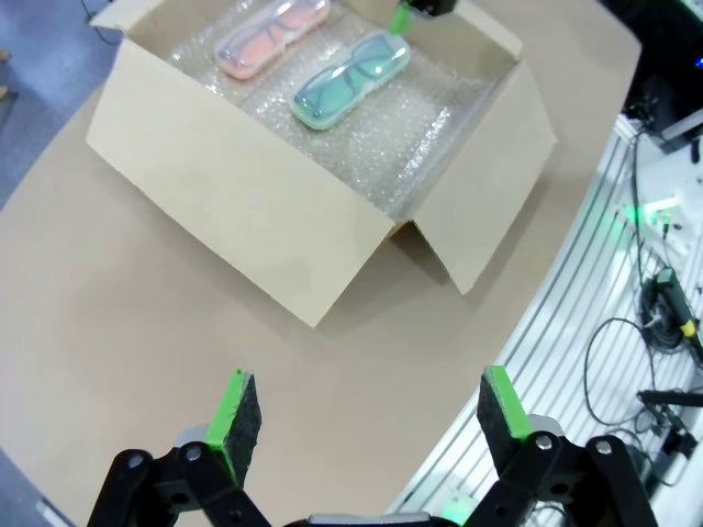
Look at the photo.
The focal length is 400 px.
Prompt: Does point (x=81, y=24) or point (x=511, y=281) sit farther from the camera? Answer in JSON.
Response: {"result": "point (x=81, y=24)"}

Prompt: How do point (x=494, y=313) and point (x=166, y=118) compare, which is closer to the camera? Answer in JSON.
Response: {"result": "point (x=166, y=118)"}

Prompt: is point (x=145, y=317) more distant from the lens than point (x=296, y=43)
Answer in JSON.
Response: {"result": false}

